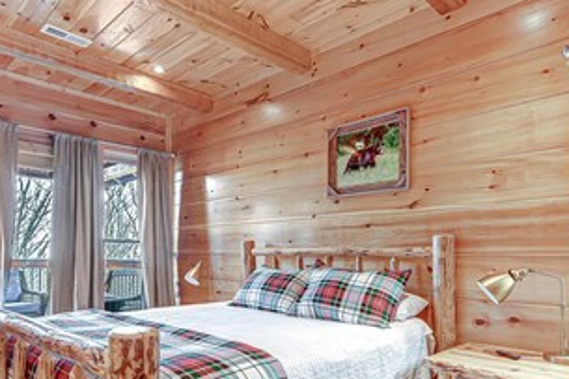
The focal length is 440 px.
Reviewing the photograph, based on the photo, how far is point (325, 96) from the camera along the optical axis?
3450 mm

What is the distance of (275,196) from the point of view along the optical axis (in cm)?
364

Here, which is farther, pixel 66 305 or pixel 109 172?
pixel 109 172

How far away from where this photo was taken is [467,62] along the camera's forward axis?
110 inches

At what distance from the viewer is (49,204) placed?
3818 mm

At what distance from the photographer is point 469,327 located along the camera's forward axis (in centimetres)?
254

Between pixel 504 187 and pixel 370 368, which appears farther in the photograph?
pixel 504 187

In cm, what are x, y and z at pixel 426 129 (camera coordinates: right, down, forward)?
(82, -32, 289)

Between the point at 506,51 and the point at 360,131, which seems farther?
the point at 360,131

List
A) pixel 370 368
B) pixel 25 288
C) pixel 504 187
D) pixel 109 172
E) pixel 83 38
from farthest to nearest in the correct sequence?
pixel 109 172 > pixel 25 288 > pixel 83 38 > pixel 504 187 > pixel 370 368

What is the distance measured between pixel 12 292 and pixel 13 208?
784mm

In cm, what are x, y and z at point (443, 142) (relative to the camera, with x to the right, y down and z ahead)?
(89, -23, 281)

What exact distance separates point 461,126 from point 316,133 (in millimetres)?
1050

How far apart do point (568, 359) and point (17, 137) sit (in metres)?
4.01

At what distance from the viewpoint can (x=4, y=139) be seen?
3.43 metres

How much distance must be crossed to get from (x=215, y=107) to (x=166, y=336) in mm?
2893

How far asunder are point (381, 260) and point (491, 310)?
71 cm

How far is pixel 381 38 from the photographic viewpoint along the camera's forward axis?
3178 mm

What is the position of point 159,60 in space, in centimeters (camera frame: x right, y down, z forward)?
(-101, -97, 356)

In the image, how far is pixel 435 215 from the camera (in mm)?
2764

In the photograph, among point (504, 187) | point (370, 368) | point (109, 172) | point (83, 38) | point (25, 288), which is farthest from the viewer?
point (109, 172)

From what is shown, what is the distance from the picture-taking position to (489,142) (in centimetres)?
263

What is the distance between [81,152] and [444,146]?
295 cm
